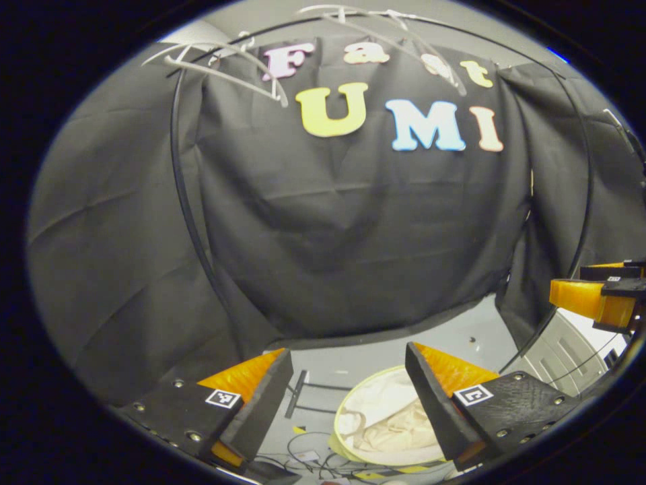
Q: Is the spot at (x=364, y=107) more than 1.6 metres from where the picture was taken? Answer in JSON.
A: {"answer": false}
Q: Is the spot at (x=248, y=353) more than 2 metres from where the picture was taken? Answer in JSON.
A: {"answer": false}
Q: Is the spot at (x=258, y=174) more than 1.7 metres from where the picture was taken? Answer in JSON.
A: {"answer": false}
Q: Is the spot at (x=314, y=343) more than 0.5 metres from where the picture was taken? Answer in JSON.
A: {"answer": true}
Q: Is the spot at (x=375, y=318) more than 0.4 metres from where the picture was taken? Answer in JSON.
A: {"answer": true}
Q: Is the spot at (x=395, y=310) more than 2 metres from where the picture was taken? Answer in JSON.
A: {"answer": false}
